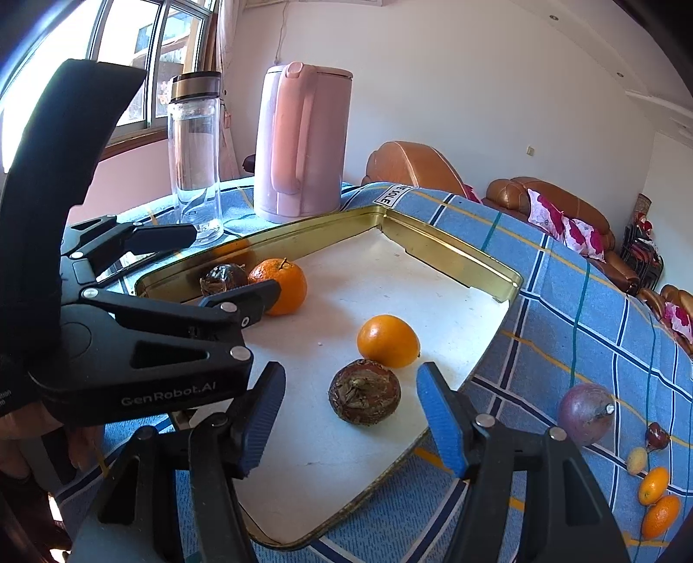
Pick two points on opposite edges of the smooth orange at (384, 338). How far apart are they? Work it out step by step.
Real size ≈ 4.2 cm
Edges: (360, 328), (419, 354)
Apparent size = sqrt((419 - 360)^2 + (354 - 328)^2) = 64 px
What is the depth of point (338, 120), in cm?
29.0
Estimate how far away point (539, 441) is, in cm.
6.1
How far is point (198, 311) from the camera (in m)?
0.09
